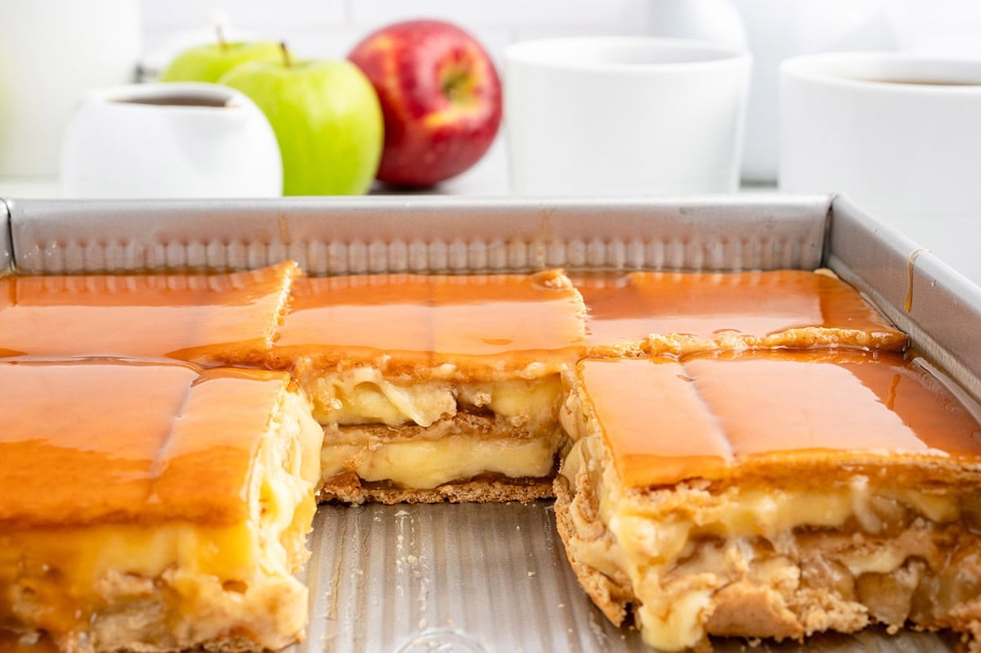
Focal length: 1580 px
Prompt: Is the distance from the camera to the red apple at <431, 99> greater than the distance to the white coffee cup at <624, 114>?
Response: yes

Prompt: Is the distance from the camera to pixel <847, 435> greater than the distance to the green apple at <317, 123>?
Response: no

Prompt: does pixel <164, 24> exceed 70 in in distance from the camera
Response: no

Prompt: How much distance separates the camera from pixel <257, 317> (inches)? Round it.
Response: 20 in

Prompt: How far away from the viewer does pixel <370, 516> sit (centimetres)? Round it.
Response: 50 cm

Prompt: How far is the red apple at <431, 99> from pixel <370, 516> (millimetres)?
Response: 228 mm

